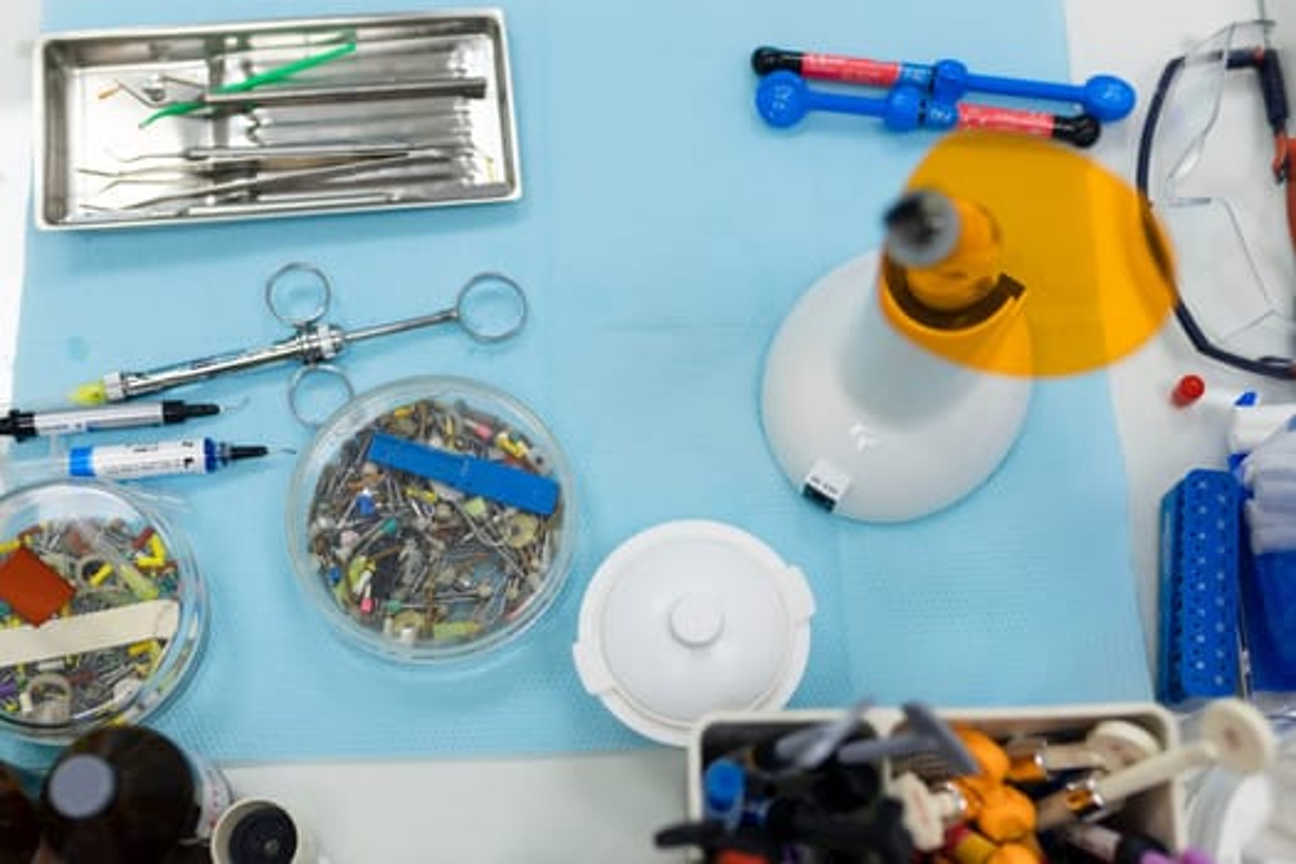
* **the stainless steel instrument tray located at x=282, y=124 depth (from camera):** 0.69m
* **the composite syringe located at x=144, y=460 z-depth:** 0.66m
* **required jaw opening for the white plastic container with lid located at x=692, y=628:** 0.08m
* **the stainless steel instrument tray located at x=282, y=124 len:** 0.18m
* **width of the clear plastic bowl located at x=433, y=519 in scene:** 0.11m
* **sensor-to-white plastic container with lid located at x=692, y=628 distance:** 0.59m
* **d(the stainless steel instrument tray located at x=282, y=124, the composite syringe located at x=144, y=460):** 0.14m
